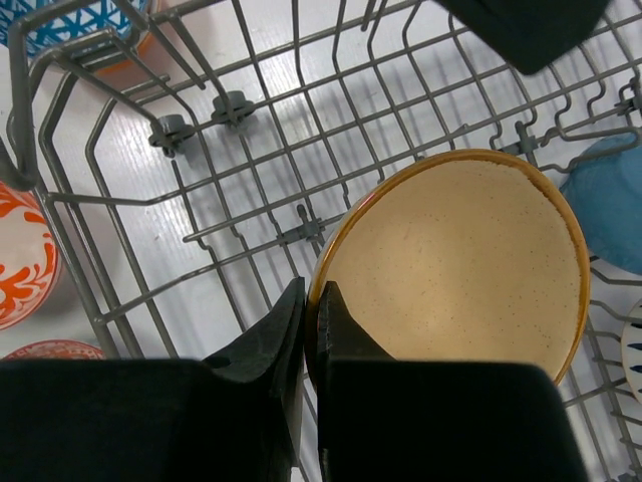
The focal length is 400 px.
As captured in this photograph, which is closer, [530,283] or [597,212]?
[530,283]

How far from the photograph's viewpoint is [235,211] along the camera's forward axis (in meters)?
0.336

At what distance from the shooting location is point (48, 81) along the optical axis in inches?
12.73

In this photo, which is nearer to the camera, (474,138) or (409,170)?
(409,170)

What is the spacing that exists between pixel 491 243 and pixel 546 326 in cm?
4.0

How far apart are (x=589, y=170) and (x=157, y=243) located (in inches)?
13.16

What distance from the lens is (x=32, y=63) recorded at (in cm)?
17.2

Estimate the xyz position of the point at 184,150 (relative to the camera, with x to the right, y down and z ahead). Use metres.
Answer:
(-0.120, -0.074, 0.326)

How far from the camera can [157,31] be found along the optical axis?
0.180 metres

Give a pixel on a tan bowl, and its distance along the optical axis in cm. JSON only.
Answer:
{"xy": [461, 272], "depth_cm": 16.1}

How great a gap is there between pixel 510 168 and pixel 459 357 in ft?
0.261

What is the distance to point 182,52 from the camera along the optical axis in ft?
1.077

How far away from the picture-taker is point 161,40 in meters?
0.189

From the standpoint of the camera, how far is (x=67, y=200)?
7.56 inches

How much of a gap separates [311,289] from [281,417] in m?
0.066

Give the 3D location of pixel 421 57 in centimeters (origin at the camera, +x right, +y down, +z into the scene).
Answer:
(8.2, -15.9, 34.5)

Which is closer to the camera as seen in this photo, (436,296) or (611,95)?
(436,296)

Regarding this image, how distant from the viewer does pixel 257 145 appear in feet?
1.086
